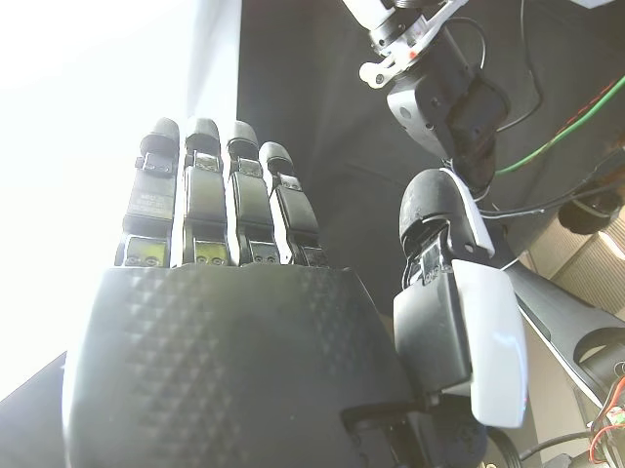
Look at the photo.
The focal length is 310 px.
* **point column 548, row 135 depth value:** 91 cm
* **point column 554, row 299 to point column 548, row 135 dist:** 65 cm
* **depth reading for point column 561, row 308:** 51 cm
